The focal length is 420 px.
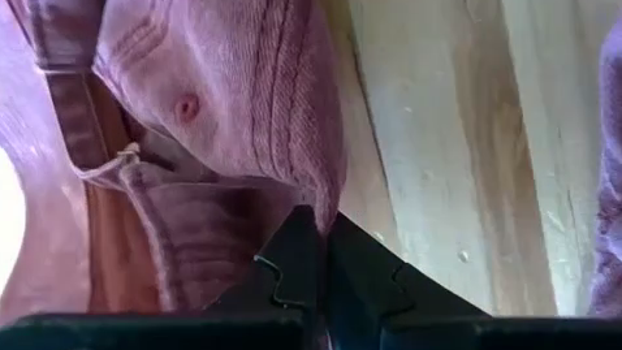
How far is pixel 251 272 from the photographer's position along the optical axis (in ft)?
0.230

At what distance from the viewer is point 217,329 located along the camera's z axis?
0.035m

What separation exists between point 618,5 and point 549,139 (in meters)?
0.039

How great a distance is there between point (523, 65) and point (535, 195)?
1.59 inches

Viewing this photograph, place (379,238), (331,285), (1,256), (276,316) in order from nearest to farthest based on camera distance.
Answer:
(276,316)
(331,285)
(379,238)
(1,256)

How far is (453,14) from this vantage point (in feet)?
0.430

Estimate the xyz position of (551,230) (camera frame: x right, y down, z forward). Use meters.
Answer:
(0.075, 0.017, 0.136)

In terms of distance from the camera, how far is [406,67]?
140 millimetres

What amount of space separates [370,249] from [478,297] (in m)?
0.087

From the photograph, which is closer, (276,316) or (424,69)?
(276,316)

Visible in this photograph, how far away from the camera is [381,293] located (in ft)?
0.216

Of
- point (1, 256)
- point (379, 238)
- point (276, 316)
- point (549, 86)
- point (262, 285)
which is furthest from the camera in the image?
point (1, 256)

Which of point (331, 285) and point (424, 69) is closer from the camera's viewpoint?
point (331, 285)

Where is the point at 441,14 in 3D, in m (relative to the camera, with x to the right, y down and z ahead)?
(0.041, -0.050, 0.132)

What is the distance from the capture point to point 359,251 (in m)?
0.081

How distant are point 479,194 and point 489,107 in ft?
0.094

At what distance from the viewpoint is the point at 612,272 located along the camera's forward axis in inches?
4.71

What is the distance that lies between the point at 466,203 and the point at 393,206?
0.96 inches

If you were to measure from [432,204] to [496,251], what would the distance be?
0.025m

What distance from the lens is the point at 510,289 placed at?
5.72 inches

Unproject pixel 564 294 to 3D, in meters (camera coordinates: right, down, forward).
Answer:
(0.080, 0.038, 0.139)

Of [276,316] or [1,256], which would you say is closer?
[276,316]

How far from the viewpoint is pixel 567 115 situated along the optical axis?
126 millimetres
